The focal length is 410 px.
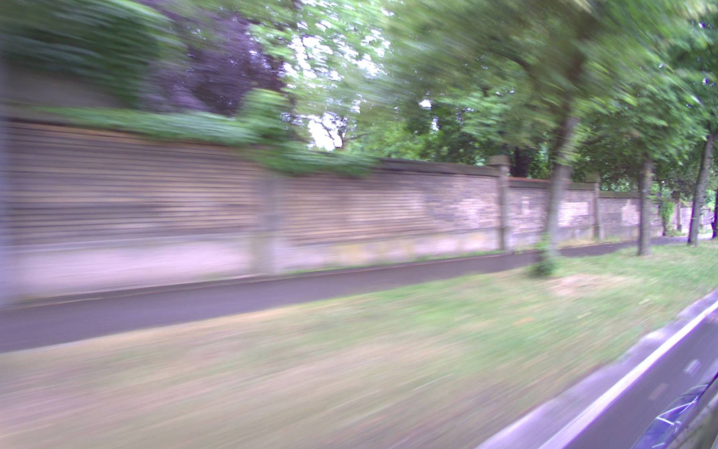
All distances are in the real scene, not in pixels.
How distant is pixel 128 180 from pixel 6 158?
4.75 ft

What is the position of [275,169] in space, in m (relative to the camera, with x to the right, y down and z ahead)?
(-1.58, -1.00, 7.56)

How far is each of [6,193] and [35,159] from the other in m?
0.54

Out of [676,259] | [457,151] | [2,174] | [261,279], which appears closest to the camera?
[2,174]

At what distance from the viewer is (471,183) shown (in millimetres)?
12450

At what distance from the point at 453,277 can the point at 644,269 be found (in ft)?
17.7

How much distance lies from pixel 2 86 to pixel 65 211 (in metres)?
1.80

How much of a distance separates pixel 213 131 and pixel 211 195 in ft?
3.44

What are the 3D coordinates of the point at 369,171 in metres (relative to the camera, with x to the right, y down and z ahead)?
(0.25, -1.16, 9.27)

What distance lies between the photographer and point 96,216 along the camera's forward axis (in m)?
5.81

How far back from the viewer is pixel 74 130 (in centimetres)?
553

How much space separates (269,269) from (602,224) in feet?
57.8

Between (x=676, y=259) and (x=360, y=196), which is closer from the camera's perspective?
(x=360, y=196)

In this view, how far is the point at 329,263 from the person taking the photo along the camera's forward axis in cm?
880

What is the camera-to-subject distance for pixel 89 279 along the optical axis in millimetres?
5754

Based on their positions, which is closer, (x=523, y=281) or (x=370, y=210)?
(x=523, y=281)

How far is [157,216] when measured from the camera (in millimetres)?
6381

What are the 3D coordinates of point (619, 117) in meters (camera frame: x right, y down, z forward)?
(7.56, -3.00, 12.14)

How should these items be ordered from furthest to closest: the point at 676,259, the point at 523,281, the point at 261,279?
the point at 676,259 > the point at 523,281 > the point at 261,279

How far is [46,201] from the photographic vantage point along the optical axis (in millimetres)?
5410

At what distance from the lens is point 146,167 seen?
622cm

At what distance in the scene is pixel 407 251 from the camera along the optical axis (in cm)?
1050

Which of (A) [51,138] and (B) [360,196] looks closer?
(A) [51,138]
